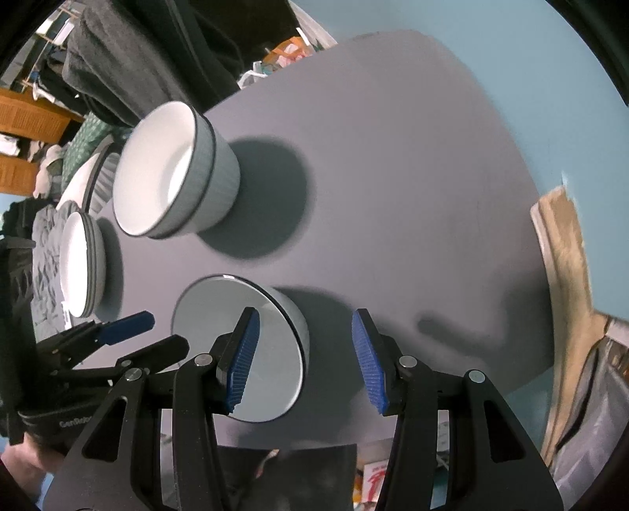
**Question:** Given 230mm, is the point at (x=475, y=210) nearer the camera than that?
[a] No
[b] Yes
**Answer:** b

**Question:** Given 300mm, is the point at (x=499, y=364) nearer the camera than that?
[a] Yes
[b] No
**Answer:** a

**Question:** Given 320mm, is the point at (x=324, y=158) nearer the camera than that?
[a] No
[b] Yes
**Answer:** b

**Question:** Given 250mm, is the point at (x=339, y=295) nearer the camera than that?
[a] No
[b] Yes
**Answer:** b

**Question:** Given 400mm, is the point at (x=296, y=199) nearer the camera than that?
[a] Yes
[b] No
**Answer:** a

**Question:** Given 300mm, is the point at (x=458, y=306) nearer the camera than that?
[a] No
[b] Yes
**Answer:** b

